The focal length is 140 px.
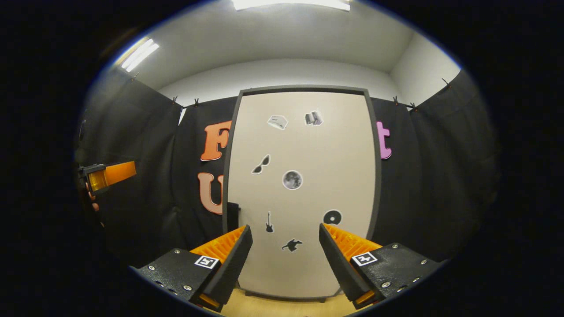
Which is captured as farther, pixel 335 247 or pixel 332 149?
pixel 332 149

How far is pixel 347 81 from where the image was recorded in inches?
45.24

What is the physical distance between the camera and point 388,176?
19.59 inches

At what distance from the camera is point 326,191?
10.98 inches

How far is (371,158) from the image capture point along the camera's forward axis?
0.268 metres

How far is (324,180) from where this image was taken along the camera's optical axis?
0.283 metres

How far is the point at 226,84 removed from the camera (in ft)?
4.164

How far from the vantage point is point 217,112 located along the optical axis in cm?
79.4

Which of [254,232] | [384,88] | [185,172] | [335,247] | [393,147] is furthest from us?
[384,88]

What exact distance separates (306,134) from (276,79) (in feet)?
4.335

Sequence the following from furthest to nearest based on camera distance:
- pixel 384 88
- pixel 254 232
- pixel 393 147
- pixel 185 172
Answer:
pixel 384 88
pixel 185 172
pixel 393 147
pixel 254 232

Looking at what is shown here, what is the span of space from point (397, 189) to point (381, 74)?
66.13 inches

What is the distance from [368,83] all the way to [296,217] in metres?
1.631

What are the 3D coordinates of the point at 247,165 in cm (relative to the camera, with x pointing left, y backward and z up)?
(7.8, -31.0, -1.0)

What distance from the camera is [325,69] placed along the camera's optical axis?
1.222 metres

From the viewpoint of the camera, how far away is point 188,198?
0.635 metres

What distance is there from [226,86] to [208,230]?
151.4 cm

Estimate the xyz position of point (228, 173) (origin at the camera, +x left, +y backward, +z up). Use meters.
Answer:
(0.127, -0.314, -0.031)

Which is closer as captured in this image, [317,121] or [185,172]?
[317,121]

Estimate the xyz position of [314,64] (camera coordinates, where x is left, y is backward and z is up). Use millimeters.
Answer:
(-375, -1270, 1316)

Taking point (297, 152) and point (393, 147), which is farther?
point (393, 147)

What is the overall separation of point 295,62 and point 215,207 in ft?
5.956

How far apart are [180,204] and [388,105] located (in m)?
1.321
